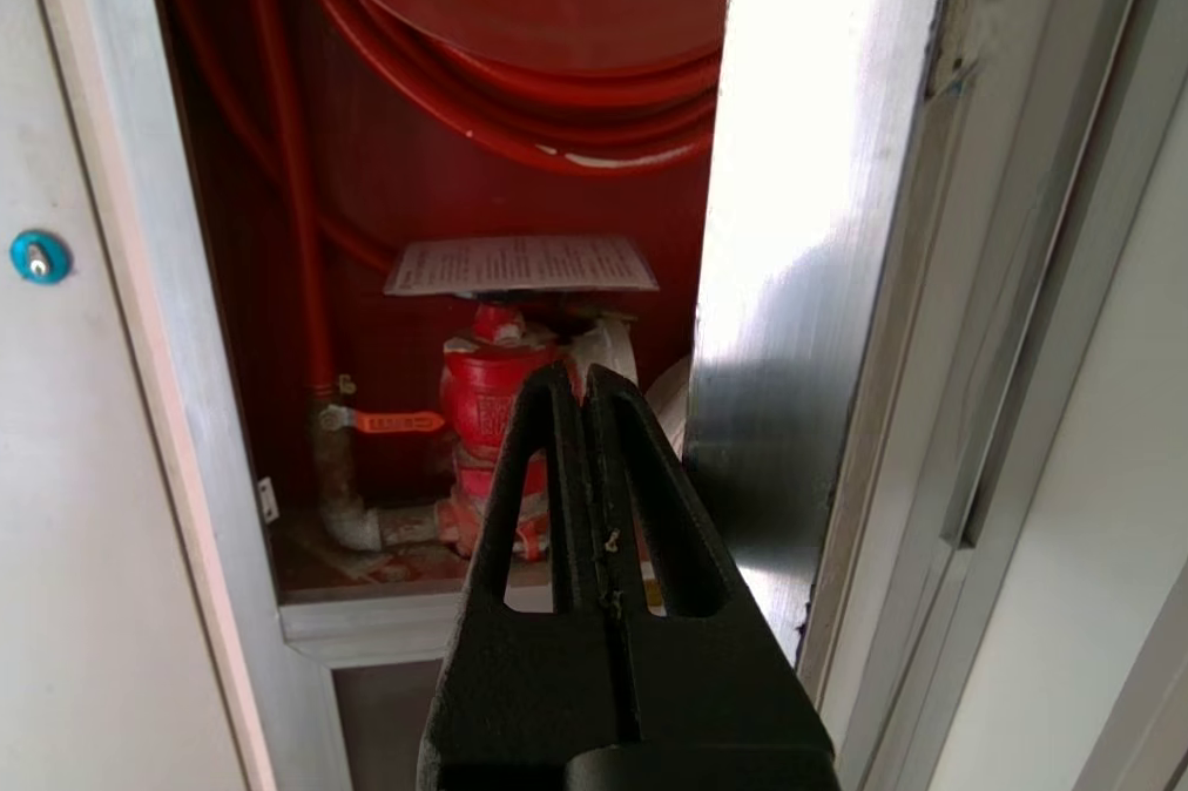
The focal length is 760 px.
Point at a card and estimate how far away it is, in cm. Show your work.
Pixel: (519, 264)
Endpoints: (395, 267), (645, 262)
Apparent span = sqrt((645 - 395)^2 + (267 - 262)^2) = 250 px
True span ≈ 19.4 cm
Distance from the camera = focal length * true span / apparent span = 760 * 19.4 / 250 = 59.0 cm
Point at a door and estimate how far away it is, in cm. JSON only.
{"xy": [1163, 359], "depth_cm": 52.1}
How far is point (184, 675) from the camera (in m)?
0.942
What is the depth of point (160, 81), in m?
0.441
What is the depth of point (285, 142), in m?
0.563
